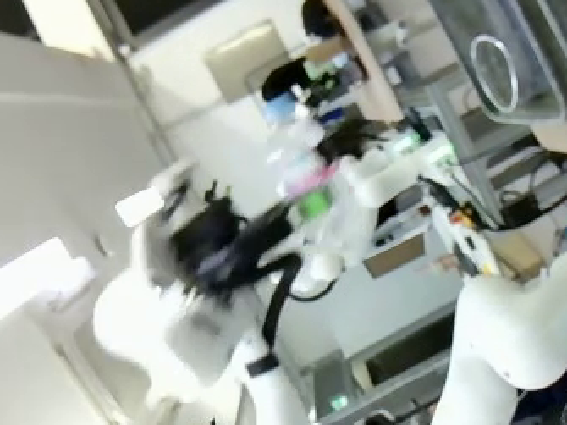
<question>Compared with the spot at (14,68), is the spot at (80,19) farther from the camera? Write 1 for yes and 0 for no.</question>
<answer>1</answer>
<question>The spot at (34,264) to the spot at (14,68), how far?</question>
<answer>around 1.66 metres</answer>
<question>Which is at a greater distance from the camera, the spot at (337,339) or the spot at (44,141)?</question>
<answer>the spot at (337,339)</answer>
<question>Range to the spot at (34,264)?</question>
<answer>around 2.86 metres</answer>
<question>What's the length of the vector from the spot at (237,295) to the spot at (229,107)?</question>
<answer>around 5.34 metres</answer>
<question>Tell me how far into the scene the spot at (237,295) sits, measured from the camera.</question>
<answer>around 0.72 metres</answer>
<question>Can you measure the spot at (44,141) to the spot at (337,339)?</question>
<answer>around 3.16 metres</answer>
